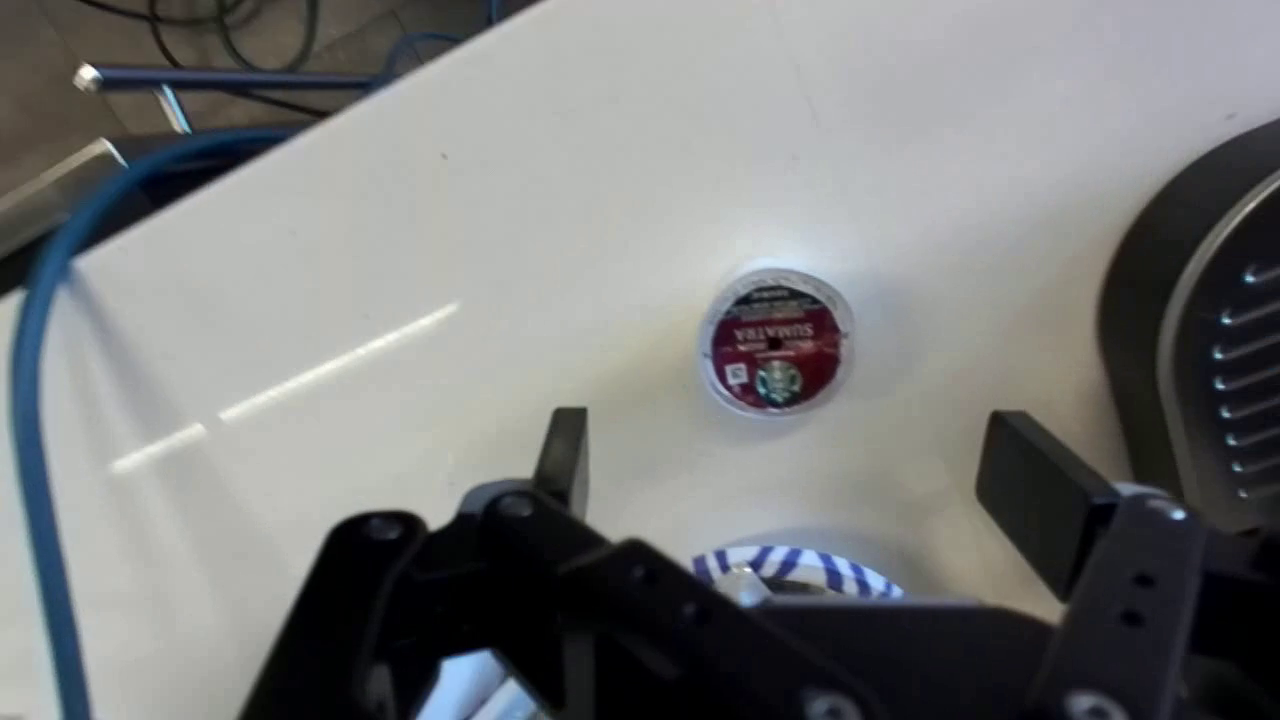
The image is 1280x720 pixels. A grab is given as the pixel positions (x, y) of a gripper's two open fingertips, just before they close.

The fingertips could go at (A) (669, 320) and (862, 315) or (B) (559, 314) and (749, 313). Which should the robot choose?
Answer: A

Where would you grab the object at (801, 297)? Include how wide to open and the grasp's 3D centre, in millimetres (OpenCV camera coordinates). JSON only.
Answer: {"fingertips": [[669, 350], [868, 281]], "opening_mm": 71, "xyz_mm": [42, -16, 253]}

